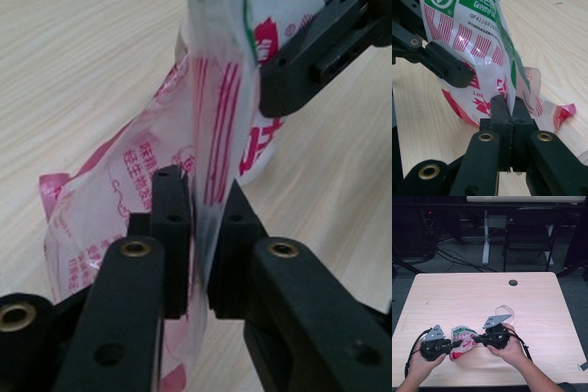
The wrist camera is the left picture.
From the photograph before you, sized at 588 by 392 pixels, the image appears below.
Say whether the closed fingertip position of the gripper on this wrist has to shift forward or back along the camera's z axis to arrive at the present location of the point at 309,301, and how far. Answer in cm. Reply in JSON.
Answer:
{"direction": "back", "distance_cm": 5.3}

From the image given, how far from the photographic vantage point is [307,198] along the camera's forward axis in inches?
10.26

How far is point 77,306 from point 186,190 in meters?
0.045

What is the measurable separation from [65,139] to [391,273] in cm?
23.7

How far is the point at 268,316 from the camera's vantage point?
0.071 meters

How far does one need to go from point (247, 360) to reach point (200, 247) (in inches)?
4.96

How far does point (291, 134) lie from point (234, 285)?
0.766 feet

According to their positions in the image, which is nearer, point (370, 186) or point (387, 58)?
point (370, 186)

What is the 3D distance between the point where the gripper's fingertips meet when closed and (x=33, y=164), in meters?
0.165

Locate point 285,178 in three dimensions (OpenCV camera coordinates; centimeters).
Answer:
(6.5, -1.3, 26.8)

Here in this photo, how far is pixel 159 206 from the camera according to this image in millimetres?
89

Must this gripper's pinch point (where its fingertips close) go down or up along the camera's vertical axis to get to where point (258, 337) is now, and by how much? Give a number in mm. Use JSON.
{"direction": "down", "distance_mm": 22}

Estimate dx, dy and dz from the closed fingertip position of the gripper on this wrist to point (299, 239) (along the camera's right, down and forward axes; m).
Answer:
(0.067, 0.021, 0.125)

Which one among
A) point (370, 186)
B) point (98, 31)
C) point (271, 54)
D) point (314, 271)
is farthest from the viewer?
point (98, 31)

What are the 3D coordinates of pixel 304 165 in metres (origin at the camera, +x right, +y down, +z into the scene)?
(0.082, -0.023, 0.279)

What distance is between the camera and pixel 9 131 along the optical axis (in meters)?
0.246

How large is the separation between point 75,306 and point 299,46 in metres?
0.128

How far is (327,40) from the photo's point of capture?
0.472ft

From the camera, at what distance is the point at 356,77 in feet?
1.197

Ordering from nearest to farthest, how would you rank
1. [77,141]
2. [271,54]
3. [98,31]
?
[271,54]
[77,141]
[98,31]

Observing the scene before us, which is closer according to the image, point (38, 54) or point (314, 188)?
point (314, 188)

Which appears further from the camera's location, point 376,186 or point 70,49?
point 70,49

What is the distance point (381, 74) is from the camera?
376 mm

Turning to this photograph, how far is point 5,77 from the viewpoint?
27.7cm

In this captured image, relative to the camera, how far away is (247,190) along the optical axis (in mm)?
254

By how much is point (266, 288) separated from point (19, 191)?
0.649 feet

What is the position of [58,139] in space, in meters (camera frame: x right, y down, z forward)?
(-0.100, -0.041, 0.249)
